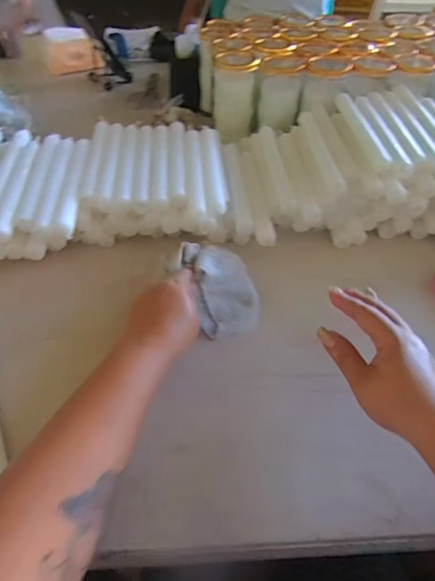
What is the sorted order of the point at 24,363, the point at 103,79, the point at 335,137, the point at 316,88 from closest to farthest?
the point at 24,363 → the point at 335,137 → the point at 316,88 → the point at 103,79

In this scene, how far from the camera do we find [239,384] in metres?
0.44

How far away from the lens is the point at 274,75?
0.68m

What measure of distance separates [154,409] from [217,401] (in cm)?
6.5

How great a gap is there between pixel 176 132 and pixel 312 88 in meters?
0.24

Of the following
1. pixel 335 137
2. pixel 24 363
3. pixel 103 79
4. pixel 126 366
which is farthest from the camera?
pixel 103 79

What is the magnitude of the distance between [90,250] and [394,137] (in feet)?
1.42

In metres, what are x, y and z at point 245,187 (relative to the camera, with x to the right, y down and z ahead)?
(0.038, -0.139, 0.563)

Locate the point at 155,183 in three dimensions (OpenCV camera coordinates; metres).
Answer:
(-0.080, -0.137, 0.535)

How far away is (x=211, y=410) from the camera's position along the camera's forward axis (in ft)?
1.38

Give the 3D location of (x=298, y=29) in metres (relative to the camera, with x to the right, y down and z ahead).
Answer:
(0.156, -0.504, 0.806)

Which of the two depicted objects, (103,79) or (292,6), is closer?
(103,79)

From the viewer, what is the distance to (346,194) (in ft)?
1.69

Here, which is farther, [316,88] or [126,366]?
[316,88]

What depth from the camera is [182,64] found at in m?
0.82

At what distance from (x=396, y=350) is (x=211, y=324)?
0.21m

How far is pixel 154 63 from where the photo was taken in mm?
1042

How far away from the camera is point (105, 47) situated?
90.3cm

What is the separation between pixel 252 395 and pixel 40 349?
9.28 inches

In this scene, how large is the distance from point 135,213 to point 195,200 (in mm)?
80

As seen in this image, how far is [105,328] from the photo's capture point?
488mm

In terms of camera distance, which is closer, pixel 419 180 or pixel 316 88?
pixel 419 180

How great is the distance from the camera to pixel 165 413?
1.336ft
